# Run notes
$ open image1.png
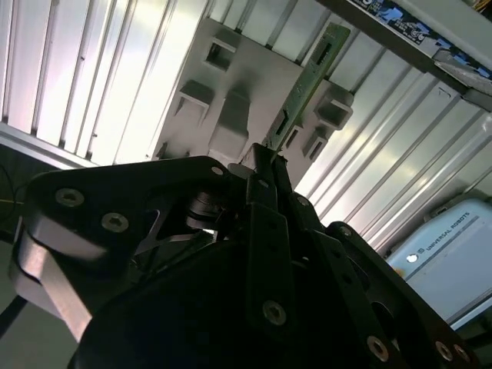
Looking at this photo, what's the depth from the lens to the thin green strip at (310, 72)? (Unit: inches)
6.1 in
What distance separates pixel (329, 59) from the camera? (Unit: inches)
5.6 in
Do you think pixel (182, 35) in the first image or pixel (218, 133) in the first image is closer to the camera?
Pixel (218, 133) in the first image
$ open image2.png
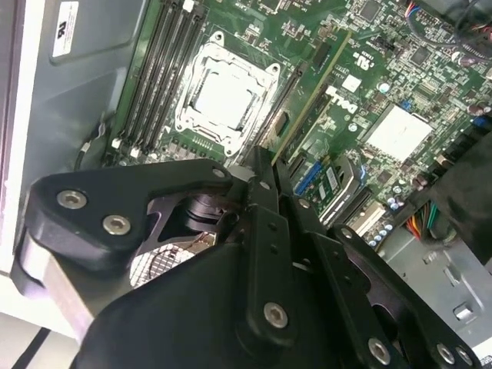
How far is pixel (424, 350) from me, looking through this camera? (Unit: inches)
3.1 in
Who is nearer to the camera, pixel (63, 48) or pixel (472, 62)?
Pixel (63, 48)
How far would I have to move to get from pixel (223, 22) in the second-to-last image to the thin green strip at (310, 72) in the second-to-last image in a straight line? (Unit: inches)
9.4 in
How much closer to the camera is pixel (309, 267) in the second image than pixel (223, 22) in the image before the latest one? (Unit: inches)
9.9 in
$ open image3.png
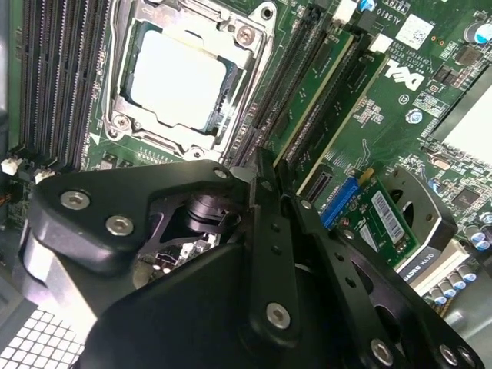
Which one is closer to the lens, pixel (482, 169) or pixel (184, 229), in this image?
Pixel (184, 229)
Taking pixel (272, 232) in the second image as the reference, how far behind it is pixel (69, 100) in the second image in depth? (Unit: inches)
4.7 in
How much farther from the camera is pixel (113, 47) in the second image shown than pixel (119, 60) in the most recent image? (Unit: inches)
3.1 in
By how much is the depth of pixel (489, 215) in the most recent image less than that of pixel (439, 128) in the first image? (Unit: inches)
8.5 in
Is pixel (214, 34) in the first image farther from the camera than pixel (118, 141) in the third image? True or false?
True
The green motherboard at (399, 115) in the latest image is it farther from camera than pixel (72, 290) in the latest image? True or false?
True
